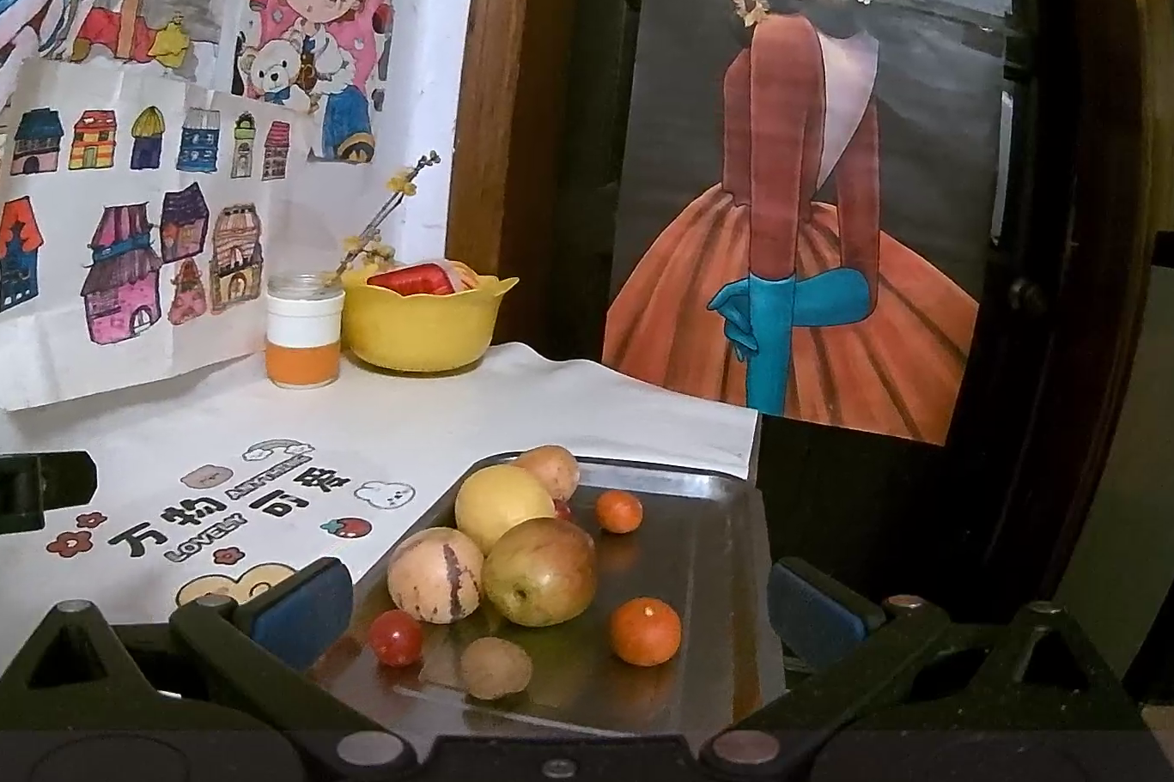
[request] Would the cherry tomato at 396,639 need a longer hook than the white-and-orange jar at 303,331 to pull it in to the camera?
1) yes
2) no
[reply] 2)
[request] After rotating the image 360 degrees, does the poster at 810,160 appear to the left of the white-and-orange jar at 303,331?
1) no
2) yes
[reply] 1)
[request] Suppose this picture is shown in an ordinary, unmirrored preview. Does the poster at 810,160 appear on the right or left side of the striped pale melon-like fruit at 435,573?
1) right
2) left
[reply] 1)
[request] If the yellow lemon at 503,504 were picked up and set down right beside the white-and-orange jar at 303,331, would it have moved mostly away from the camera or toward the camera?
1) away from the camera
2) toward the camera
[reply] 1)
[request] Does nudging the yellow lemon at 503,504 toward the left edge of the picture mean closing in on the white-and-orange jar at 303,331 sideways?
1) no
2) yes
[reply] 2)
[request] Suppose someone insists the green-red apple at 540,571 is not farther from the camera than the poster at 810,160. Are they right or wrong?
1) right
2) wrong
[reply] 1)
